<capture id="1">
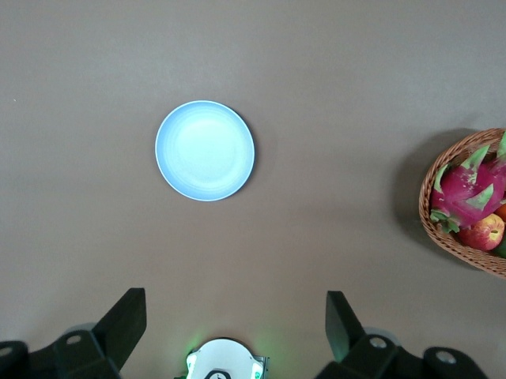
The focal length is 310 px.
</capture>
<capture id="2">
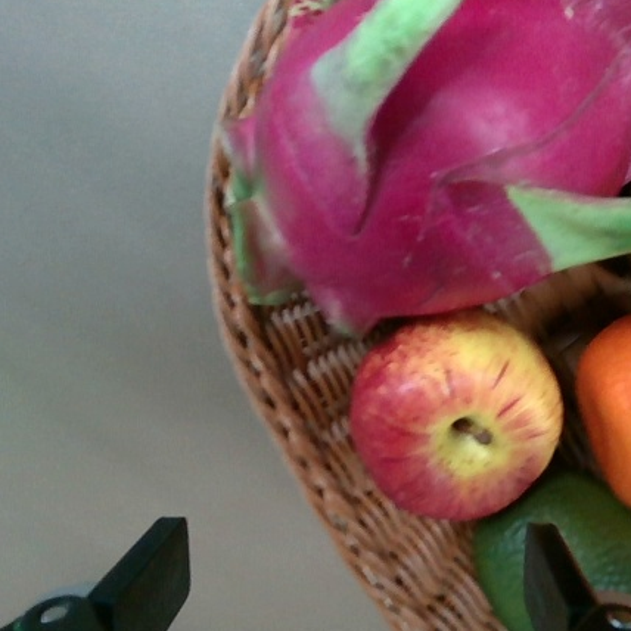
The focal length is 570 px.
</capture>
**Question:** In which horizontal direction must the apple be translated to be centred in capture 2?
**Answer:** left

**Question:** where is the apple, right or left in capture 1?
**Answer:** right

